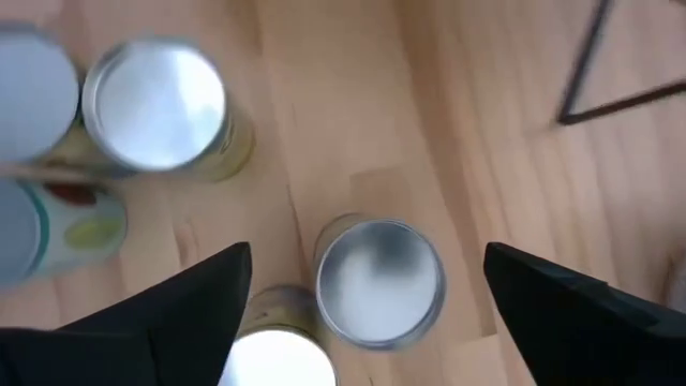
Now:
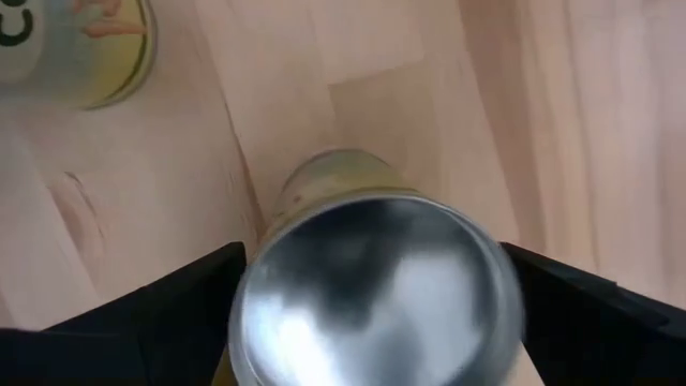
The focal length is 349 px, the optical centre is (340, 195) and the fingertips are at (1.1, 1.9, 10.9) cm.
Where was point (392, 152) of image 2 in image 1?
[386, 216]
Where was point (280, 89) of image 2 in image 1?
[321, 176]
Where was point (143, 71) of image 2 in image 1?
[245, 163]
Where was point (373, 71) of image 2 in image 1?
[376, 168]
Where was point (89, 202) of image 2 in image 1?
[196, 239]
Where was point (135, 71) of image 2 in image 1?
[243, 162]
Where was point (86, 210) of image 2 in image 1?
[193, 245]
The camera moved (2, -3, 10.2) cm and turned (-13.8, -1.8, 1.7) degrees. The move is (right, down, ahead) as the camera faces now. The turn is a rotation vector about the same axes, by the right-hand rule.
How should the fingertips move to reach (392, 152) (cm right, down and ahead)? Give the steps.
In image 1: (386, 216)
Lens distortion: small
Corrected for the turn = (386, 216) rotated by (13.8, 1.8, -1.7) degrees = (397, 130)
Shift in y = 130 - 152 = -22 px
Pixels from centre = 130 - 195 = -65 px
Depth = (focal length * move down - pixels from centre * move ahead) / shift = (349 * (-3) - (-65) * 10.2) / (-22) = (-1047 - (-663)) / (-22) = -384 / (-22) = 17.5 cm
Right of the camera = (x - centre x) * depth / focal length = (392 - 340) * 17.5 / 349 = 2.6 cm
Down from the camera = (y - centre y) * depth / focal length = (152 - 195) * 17.5 / 349 = -2.2 cm
Offset = (right, down, depth) - fingertips = (2.6, -2.2, 17.5) - (1.1, 1.9, 10.9) = (1.5, -4.1, 6.6) cm
Would closing now pinch that exact spot? no
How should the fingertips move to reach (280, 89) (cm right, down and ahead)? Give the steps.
In image 1: (321, 176)
Lens distortion: small
Corrected for the turn = (321, 176) rotated by (13.8, 1.8, -1.7) degrees = (330, 89)
Shift in x = 330 - 280 = 50 px
Pixels from centre = 330 - 340 = -10 px
Depth = (focal length * move right - pixels from centre * move ahead) / shift = (349 * 2 - (-10) * 10.2) / 50 = (698 - (-102)) / 50 = 800 / 50 = 16.0 cm
Right of the camera = (x - centre x) * depth / focal length = (280 - 340) * 16.0 / 349 = -2.8 cm
Down from the camera = (y - centre y) * depth / focal length = (89 - 195) * 16.0 / 349 = -4.9 cm
Offset = (right, down, depth) - fingertips = (-2.8, -4.9, 16.0) - (1.1, 1.9, 10.9) = (-3.9, -6.8, 5.1) cm
Would closing now pinch that exact spot? no
